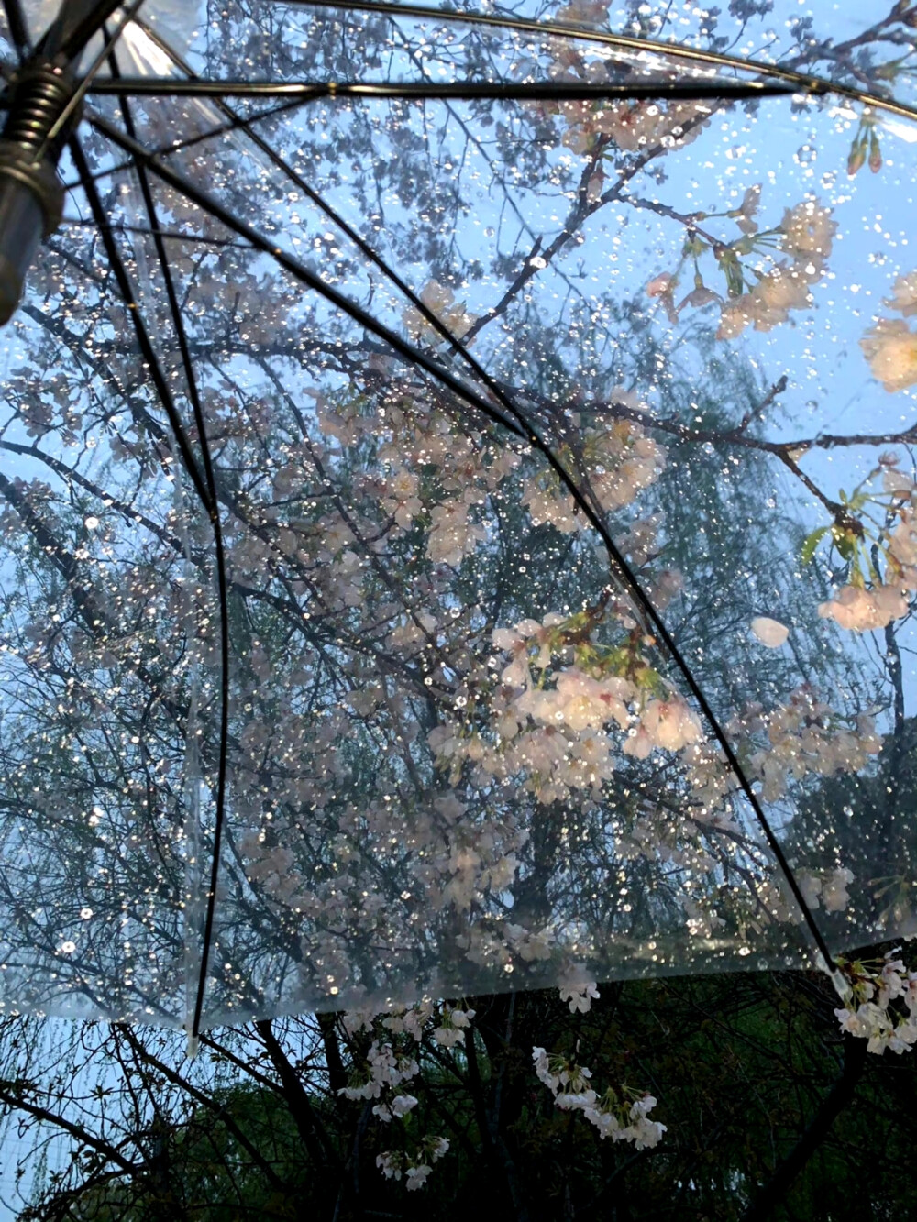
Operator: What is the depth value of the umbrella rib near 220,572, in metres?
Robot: 0.838 m
